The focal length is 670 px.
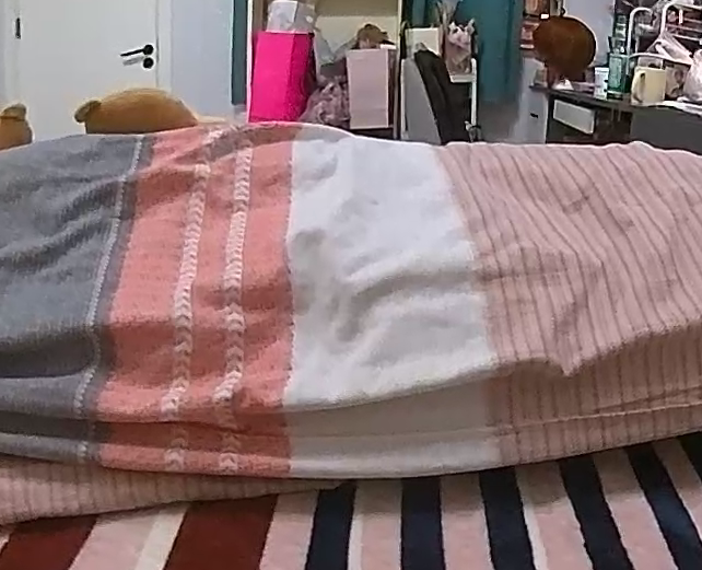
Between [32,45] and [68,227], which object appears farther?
[32,45]

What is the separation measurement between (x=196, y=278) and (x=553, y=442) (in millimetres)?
324

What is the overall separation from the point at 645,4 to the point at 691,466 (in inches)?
89.43

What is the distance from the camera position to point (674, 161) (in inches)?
23.95

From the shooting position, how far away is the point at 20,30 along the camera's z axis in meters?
2.921

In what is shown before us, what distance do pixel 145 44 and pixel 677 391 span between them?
2.986 meters

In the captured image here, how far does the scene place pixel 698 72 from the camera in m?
1.428

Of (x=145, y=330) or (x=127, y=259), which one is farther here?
(x=127, y=259)

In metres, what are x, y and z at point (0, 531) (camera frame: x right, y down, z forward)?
(-0.302, 0.180, 0.479)

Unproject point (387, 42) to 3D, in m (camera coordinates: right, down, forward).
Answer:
(0.112, -1.021, 2.685)

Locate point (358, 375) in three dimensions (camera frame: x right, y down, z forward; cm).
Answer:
(0.5, 6.9, 50.8)

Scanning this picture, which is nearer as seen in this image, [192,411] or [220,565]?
[220,565]

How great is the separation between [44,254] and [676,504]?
595mm

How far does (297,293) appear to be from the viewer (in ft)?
1.805

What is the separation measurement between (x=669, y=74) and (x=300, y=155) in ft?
3.929

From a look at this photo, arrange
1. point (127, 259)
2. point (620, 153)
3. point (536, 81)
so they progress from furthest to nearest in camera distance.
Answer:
point (536, 81)
point (620, 153)
point (127, 259)

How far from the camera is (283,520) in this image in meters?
0.499

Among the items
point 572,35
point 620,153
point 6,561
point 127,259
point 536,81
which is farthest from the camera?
point 536,81

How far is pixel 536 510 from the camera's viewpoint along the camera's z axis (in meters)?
0.499

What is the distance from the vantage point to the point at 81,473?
0.501m

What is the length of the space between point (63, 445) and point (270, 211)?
27.3cm

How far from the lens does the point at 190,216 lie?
619 millimetres

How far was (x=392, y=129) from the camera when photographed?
253.5 cm
